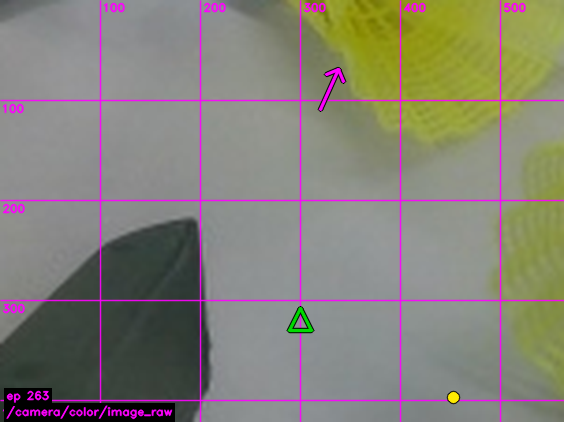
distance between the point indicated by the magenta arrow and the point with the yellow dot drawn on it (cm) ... 10.4
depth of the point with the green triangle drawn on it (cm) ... 16.3
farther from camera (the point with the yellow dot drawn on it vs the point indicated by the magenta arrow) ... point indicated by the magenta arrow
